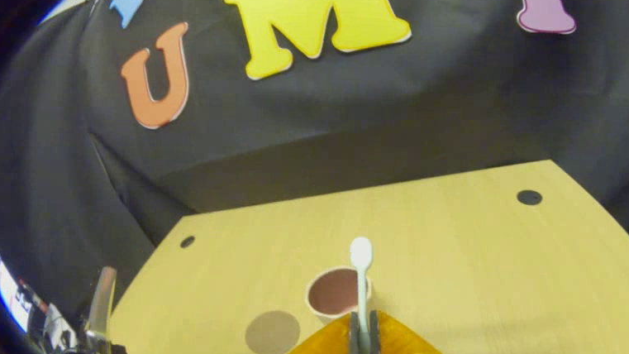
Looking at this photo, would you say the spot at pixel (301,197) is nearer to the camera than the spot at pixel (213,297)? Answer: no
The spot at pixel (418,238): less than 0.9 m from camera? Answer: yes
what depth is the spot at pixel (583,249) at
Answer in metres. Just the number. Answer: 0.234
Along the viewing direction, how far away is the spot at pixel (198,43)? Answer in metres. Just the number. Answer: 0.553
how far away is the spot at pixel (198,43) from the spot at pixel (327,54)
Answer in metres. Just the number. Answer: 0.348
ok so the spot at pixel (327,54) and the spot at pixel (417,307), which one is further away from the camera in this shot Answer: spot at pixel (327,54)
